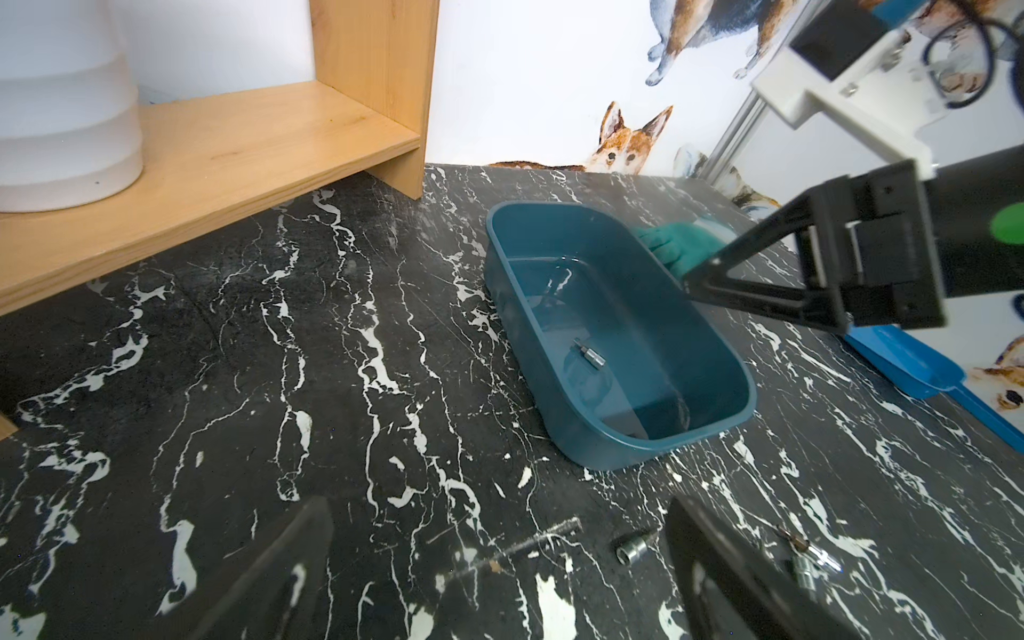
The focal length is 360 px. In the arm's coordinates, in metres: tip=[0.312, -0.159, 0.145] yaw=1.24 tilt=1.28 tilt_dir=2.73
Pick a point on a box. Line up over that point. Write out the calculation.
Box: at (553, 422)
Where the gripper would land: (434, 606)
Error right in the image ≈ 0.067 m
Error up in the image ≈ 0.096 m
Image right, in the arm's axes = (cos(yaw), sin(yaw)) = (cos(1.24), sin(1.24)) = (0.325, 0.946)
Image up, in the arm's axes = (-sin(yaw), cos(yaw)) = (-0.946, 0.325)
Move = error right · image right + error up · image up = 0.067 · (0.325, 0.946) + 0.096 · (-0.946, 0.325) = (-0.069, 0.095) m
New position = tip + move = (0.312, -0.159) + (-0.069, 0.095) = (0.243, -0.064) m
Length of the move = √((-0.069)² + 0.095²) = 0.117 m
Lined up to begin with (within 0.02 m)? 0.117 ≥ 0.02, so no
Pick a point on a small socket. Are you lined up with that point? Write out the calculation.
Small socket: at (631, 548)
Where the gripper would land: (434, 606)
Error right in the image ≈ 0.120 m
Error up in the image ≈ 0.032 m
Image right, in the arm's axes = (cos(yaw), sin(yaw)) = (cos(1.24), sin(1.24)) = (0.325, 0.946)
Image up, in the arm's axes = (-sin(yaw), cos(yaw)) = (-0.946, 0.325)
Move = error right · image right + error up · image up = 0.120 · (0.325, 0.946) + 0.032 · (-0.946, 0.325) = (0.009, 0.124) m
New position = tip + move = (0.312, -0.159) + (0.009, 0.124) = (0.321, -0.035) m
Length of the move = √(0.009² + 0.124²) = 0.124 m
Lined up (within 0.02 m)? 0.124 ≥ 0.02, so no
